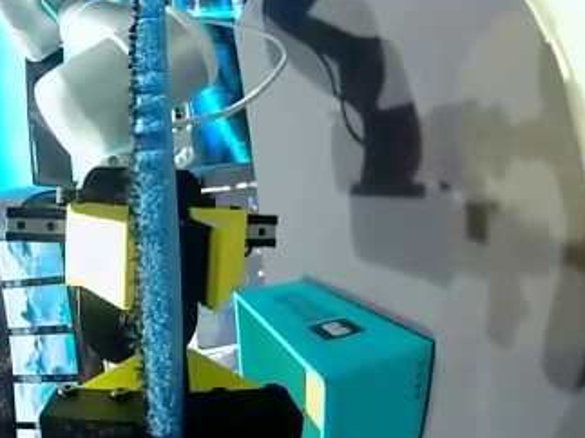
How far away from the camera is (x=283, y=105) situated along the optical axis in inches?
28.28

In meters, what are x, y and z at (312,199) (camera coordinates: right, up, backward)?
(0.035, 0.032, -0.659)

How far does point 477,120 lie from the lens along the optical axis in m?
0.308

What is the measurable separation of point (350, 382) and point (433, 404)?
129mm

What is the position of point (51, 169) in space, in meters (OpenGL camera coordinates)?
(-1.565, 0.335, -2.146)

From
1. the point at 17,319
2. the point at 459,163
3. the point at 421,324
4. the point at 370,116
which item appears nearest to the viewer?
the point at 459,163

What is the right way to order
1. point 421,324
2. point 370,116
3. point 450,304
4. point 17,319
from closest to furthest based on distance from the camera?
point 450,304 → point 421,324 → point 370,116 → point 17,319

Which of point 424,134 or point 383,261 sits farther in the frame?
point 383,261

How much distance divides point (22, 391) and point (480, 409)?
7461 millimetres

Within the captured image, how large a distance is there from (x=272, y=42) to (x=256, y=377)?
0.647m

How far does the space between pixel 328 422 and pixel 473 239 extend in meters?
0.220

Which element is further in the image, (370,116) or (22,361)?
(22,361)

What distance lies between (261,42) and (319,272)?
0.483m

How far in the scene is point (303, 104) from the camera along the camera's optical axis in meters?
0.635

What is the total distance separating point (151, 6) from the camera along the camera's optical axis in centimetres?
7.5

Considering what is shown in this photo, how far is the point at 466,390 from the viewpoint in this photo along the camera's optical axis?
0.339 metres

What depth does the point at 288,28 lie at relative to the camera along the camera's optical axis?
62.5 cm

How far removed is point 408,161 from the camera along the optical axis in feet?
1.354

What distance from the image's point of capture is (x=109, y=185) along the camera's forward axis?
17.5 centimetres

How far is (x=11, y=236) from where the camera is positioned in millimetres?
150

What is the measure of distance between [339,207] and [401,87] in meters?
0.222

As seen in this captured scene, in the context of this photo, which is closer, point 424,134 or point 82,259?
point 82,259

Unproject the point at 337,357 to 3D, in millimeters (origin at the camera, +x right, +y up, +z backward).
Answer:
(53, -143, -385)
